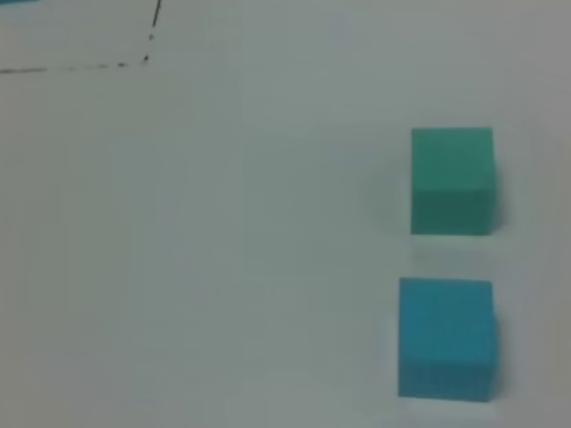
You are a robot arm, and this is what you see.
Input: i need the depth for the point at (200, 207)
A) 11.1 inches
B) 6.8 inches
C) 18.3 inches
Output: C
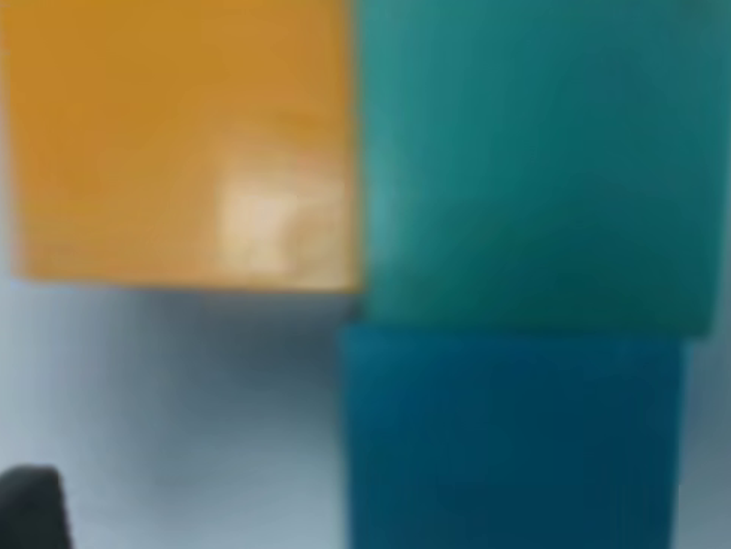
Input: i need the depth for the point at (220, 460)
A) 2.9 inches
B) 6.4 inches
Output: B
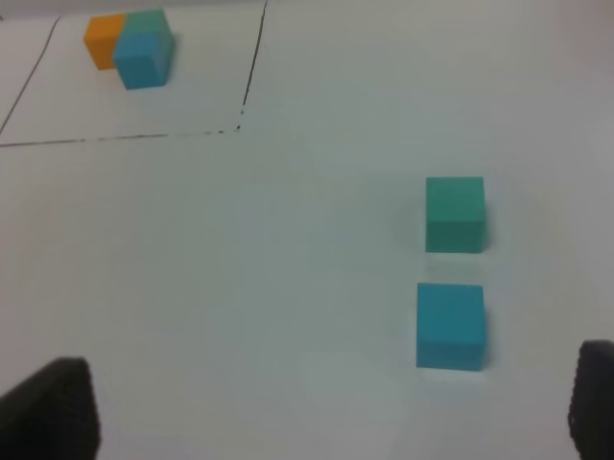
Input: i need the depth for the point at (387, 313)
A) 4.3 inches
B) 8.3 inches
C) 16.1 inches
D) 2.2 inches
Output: C
